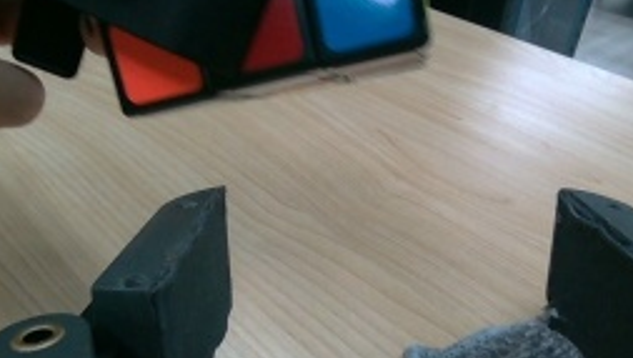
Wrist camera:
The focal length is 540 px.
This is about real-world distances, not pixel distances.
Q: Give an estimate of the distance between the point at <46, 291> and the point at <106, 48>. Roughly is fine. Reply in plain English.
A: My estimate is 16 centimetres.
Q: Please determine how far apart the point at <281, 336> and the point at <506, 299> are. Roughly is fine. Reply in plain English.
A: That's roughly 10 centimetres.
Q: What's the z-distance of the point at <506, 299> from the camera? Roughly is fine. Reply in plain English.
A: Roughly 23 centimetres from the viewpoint.
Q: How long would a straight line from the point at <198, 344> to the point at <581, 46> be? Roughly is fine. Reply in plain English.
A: Somewhere around 272 centimetres.
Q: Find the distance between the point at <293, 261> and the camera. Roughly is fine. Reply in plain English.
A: The camera is 24 centimetres from the point at <293, 261>.
